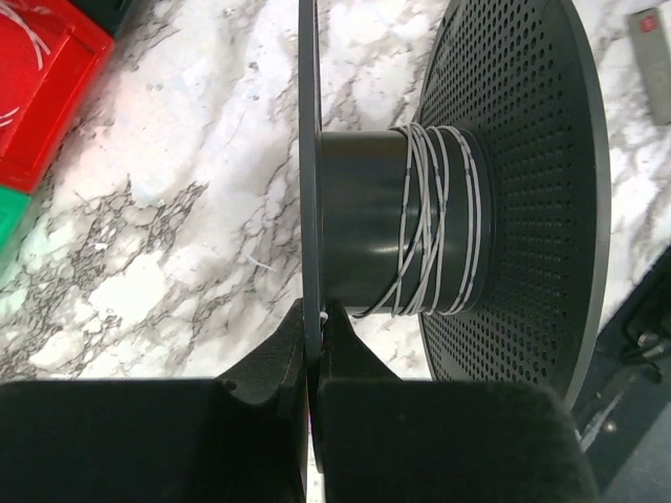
Tell me the distance between the camera and the surface at x=540, y=123. (Unit: inches)
4.7 in.
Less than 0.6 in from the camera: is that where the surface at x=542, y=401 is? Yes or no?
No.
What is the distance between the camera and the surface at x=462, y=166 in inches?
5.9 in.
i need the depth for the surface at x=452, y=337
(Unit: inches)
7.4 in.
what is distance between the surface at x=540, y=123 and the surface at x=452, y=337
(Unit: inches)
4.1 in.
